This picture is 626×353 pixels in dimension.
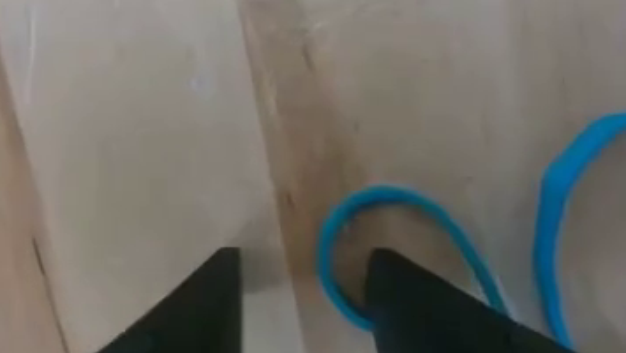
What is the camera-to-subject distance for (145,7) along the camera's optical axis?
0.089 m

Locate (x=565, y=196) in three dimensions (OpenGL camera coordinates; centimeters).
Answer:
(4.1, -0.3, -9.7)

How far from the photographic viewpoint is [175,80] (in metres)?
0.092

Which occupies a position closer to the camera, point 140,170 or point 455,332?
point 455,332

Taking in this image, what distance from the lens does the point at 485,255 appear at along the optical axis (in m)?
0.101

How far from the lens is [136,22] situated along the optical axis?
0.090 meters

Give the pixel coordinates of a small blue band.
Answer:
(402, 212)

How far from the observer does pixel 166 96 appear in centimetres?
9.3

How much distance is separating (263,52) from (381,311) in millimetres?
48

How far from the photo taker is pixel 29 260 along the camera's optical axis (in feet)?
0.318

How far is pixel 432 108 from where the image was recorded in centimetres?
9.6

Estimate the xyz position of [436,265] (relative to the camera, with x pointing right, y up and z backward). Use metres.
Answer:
(0.021, -0.015, -0.101)

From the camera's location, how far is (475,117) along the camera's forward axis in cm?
9.6

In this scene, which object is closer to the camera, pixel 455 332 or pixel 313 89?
pixel 455 332

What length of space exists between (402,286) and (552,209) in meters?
0.029

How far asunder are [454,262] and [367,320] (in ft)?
0.060
